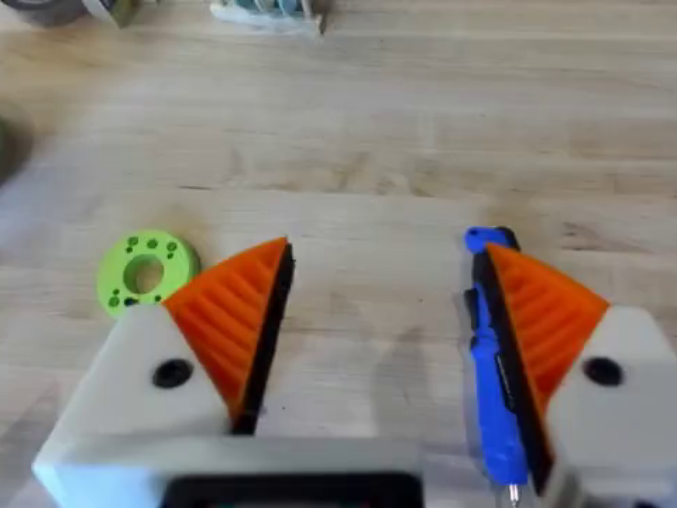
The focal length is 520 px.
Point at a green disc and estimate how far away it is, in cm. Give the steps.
Location: (148, 247)
Endpoints: (99, 298), (185, 241)
Span in the image = √((185 − 99)² + (298 − 241)²) = 103 px
Real span ≈ 9.0 cm
Distance from the camera = focal length × real span ÷ span in the image = 520 × 9.0 ÷ 103 = 45.4 cm
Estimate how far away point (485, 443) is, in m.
0.39
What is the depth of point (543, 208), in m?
0.48
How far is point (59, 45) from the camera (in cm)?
58.7
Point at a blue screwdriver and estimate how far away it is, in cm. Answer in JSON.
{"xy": [499, 431], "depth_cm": 38.2}
